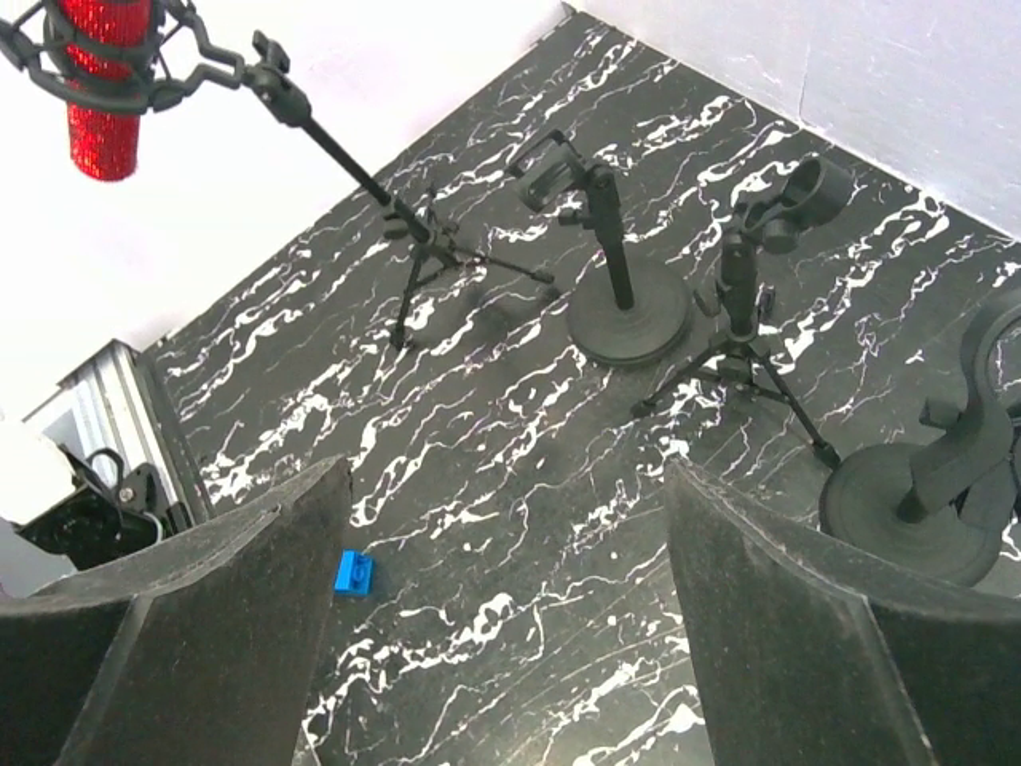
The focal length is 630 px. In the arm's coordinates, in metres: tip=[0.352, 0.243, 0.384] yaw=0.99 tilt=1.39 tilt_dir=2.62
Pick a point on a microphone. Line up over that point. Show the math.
Microphone: pixel (104, 139)
Spot straight below the gripper: (666, 653)
Offset right in the image ~ -0.276 m
Offset up in the image ~ 0.265 m
Image right, in the arm's axes = (cos(yaw), sin(yaw)) = (cos(0.99), sin(0.99)) = (0.549, 0.836)
Image up, in the arm's axes = (-sin(yaw), cos(yaw)) = (-0.836, 0.549)
Move = offset right * image right + offset up * image up = -0.276 * (0.549, 0.836) + 0.265 * (-0.836, 0.549) = (-0.373, -0.085) m
Goal = tip + move = (0.352, 0.243) + (-0.373, -0.085) = (-0.021, 0.158) m
Distance to move = sqrt((-0.373)**2 + (-0.085)**2) = 0.383 m
Lined up before moving (within 0.02 m)? 0.383 >= 0.02, so no
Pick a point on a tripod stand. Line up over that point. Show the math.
Tripod stand: pixel (281, 96)
Spot straight below the gripper: (666, 653)
Offset right in the image ~ -0.159 m
Offset up in the image ~ 0.275 m
Image right, in the arm's axes = (cos(yaw), sin(yaw)) = (cos(0.99), sin(0.99)) = (0.549, 0.836)
Image up, in the arm's axes = (-sin(yaw), cos(yaw)) = (-0.836, 0.549)
Move = offset right * image right + offset up * image up = -0.159 * (0.549, 0.836) + 0.275 * (-0.836, 0.549) = (-0.317, 0.018) m
Goal = tip + move = (0.352, 0.243) + (-0.317, 0.018) = (0.035, 0.261) m
Distance to move = sqrt((-0.317)**2 + 0.018**2) = 0.318 m
Lined up before moving (within 0.02 m)? 0.318 >= 0.02, so no
